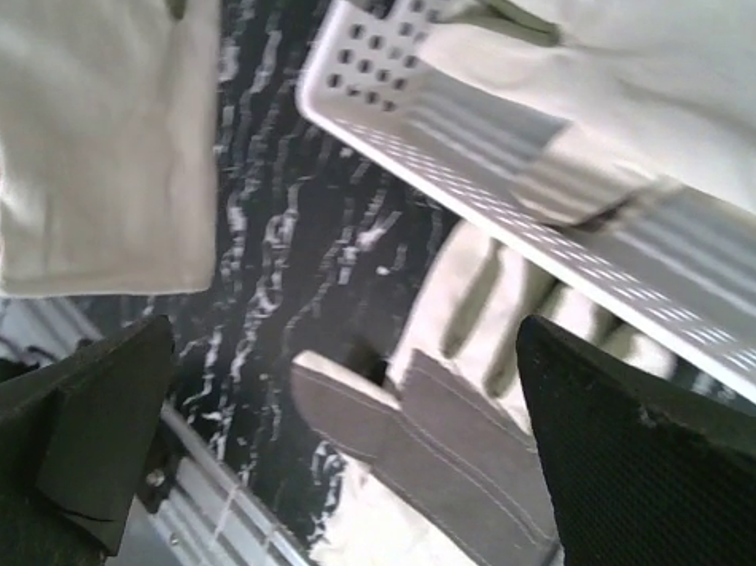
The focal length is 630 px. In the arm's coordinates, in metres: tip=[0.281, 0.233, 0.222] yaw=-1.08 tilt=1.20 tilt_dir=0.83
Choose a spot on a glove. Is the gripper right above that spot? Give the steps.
Glove: pixel (632, 23)
Going straight down, the gripper lands at: (610, 351)
Gap right in the picture ~ 0.027 m
Gap up in the picture ~ 0.152 m
Picture right, in the arm's axes = (cos(yaw), sin(yaw)) = (cos(-1.08), sin(-1.08)) = (0.471, -0.882)
Picture up, in the arm's axes = (-sin(yaw), cos(yaw)) = (0.882, 0.471)
Move = gap right * picture right + gap up * picture up = 0.027 * (0.471, -0.882) + 0.152 * (0.882, 0.471) = (0.147, 0.048) m
Goal = tip + move = (0.281, 0.233) + (0.147, 0.048) = (0.428, 0.281) m
Length of the move = sqrt(0.147**2 + 0.048**2) = 0.155 m
Lined up (within 0.02 m)? 0.155 >= 0.02, so no
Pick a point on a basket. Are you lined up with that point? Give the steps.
Basket: pixel (693, 279)
Going straight down, the gripper lands at: (610, 351)
Gap right in the picture ~ 0.035 m
Gap up in the picture ~ 0.032 m
Picture right, in the arm's axes = (cos(yaw), sin(yaw)) = (cos(-1.08), sin(-1.08)) = (0.471, -0.882)
Picture up, in the arm's axes = (-sin(yaw), cos(yaw)) = (0.882, 0.471)
Move = gap right * picture right + gap up * picture up = 0.035 * (0.471, -0.882) + 0.032 * (0.882, 0.471) = (0.045, -0.016) m
Goal = tip + move = (0.281, 0.233) + (0.045, -0.016) = (0.326, 0.217) m
Length of the move = sqrt(0.045**2 + (-0.016)**2) = 0.048 m
Lined up (within 0.02 m)? 0.048 >= 0.02, so no
